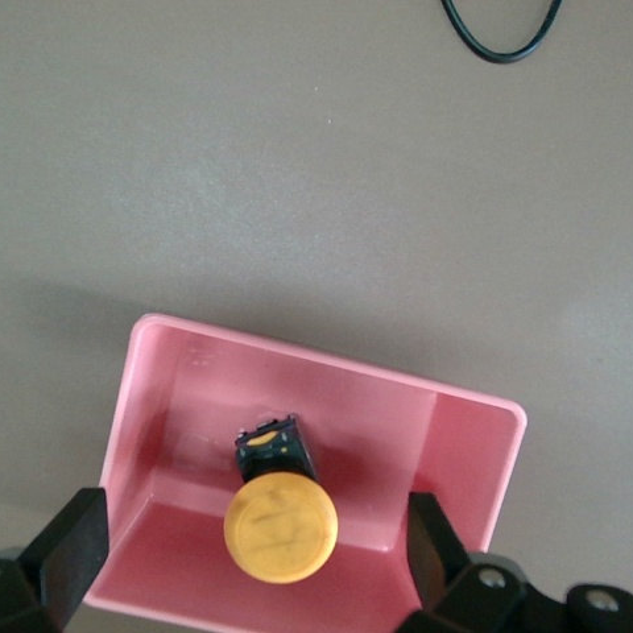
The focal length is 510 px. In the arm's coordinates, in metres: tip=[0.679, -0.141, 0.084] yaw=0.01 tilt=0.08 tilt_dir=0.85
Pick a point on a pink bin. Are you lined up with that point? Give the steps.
Pink bin: at (388, 434)
Spot straight below the gripper: (262, 491)
Gap right in the image ≈ 0.062 m
Gap up in the image ≈ -0.004 m
Image right, in the arm's axes = (cos(yaw), sin(yaw)) = (cos(0.01), sin(0.01)) = (1.000, 0.010)
Image up, in the arm's axes = (-sin(yaw), cos(yaw)) = (-0.010, 1.000)
Move = gap right × image right + gap up × image up = 0.062 × (1.000, 0.010) + (-0.004) × (-0.010, 1.000) = (0.062, -0.003) m
Target = tip + move = (0.679, -0.141) + (0.062, -0.003) = (0.741, -0.144) m
Length of the move = √(0.062² + (-0.003)²) = 0.062 m
Lined up (within 0.02 m)? 0.062 ≥ 0.02, so no
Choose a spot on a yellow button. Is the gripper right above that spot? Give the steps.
Yellow button: at (282, 521)
Spot straight below the gripper: (262, 491)
Gap right in the image ≈ 0.007 m
Gap up in the image ≈ -0.009 m
Image right, in the arm's axes = (cos(yaw), sin(yaw)) = (cos(0.01), sin(0.01)) = (1.000, 0.010)
Image up, in the arm's axes = (-sin(yaw), cos(yaw)) = (-0.010, 1.000)
Move = gap right × image right + gap up × image up = 0.007 × (1.000, 0.010) + (-0.009) × (-0.010, 1.000) = (0.007, -0.009) m
Target = tip + move = (0.679, -0.141) + (0.007, -0.009) = (0.686, -0.150) m
Length of the move = √(0.007² + (-0.009)²) = 0.011 m
Lined up (within 0.02 m)? 0.011 < 0.02, so yes
